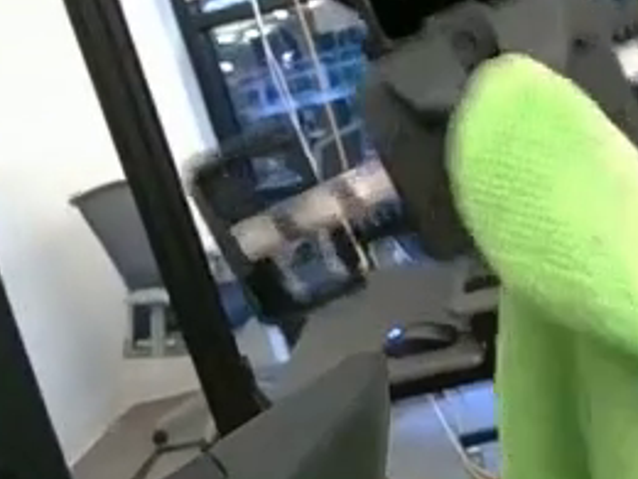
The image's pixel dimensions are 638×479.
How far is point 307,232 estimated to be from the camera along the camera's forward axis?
0.800 feet

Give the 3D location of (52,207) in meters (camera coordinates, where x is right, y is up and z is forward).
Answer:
(-1.075, 0.131, 3.611)

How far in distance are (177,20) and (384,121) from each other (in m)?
4.046

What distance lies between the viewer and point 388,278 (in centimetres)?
173.8

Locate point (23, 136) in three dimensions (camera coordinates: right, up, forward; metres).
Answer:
(-1.154, 0.413, 3.510)

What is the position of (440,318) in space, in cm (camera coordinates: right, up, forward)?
(21.3, -13.6, 137.2)

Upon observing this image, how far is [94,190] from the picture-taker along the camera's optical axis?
145.20 inches

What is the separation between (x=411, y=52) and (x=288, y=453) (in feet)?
0.565

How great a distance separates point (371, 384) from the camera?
0.093 meters

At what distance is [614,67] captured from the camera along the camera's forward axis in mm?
214

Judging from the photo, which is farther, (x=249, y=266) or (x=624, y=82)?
(x=249, y=266)

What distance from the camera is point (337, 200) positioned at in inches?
9.58

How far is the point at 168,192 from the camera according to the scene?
30.13 inches

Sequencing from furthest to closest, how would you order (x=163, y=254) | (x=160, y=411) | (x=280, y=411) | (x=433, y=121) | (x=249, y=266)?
(x=160, y=411) > (x=163, y=254) > (x=249, y=266) > (x=433, y=121) > (x=280, y=411)

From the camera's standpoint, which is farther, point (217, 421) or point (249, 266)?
point (217, 421)

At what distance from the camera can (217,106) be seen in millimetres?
4142

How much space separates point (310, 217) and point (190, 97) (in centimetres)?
399.0

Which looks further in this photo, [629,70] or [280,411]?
[629,70]

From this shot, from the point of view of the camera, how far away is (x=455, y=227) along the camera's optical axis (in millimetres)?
220

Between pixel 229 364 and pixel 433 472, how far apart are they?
6.753 ft

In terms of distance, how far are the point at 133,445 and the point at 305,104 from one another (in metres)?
1.769

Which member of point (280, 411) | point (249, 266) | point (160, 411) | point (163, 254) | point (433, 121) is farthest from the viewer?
point (160, 411)

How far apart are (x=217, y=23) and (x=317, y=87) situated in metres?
0.565
